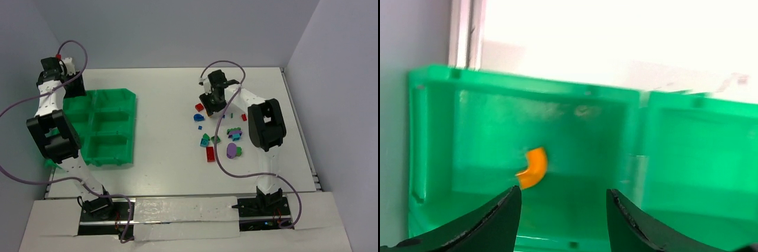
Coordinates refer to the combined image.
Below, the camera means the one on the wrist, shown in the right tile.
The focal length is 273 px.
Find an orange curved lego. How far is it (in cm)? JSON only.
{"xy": [534, 168], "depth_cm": 25.7}
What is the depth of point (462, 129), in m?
0.26
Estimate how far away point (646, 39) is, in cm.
24.8
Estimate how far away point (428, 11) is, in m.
0.23
